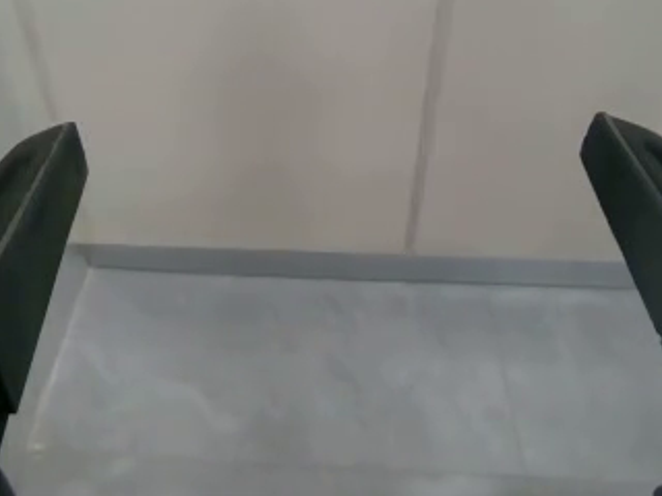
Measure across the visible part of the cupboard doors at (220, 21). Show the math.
Actual size ≈ 37.2 cm
Edge pixels: (38, 21), (433, 21)
Apparent size = 433 - 38 = 395 px
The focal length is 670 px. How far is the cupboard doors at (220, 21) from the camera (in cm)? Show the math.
Depth = focal length · actual size / apparent size = 670 · 37.2 / 395 = 63.1 cm
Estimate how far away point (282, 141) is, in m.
0.713
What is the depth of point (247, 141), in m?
0.715
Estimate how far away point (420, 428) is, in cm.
76.0
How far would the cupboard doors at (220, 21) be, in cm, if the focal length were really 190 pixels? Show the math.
Depth = focal length · actual size / apparent size = 190 · 37.2 / 395 = 17.9 cm
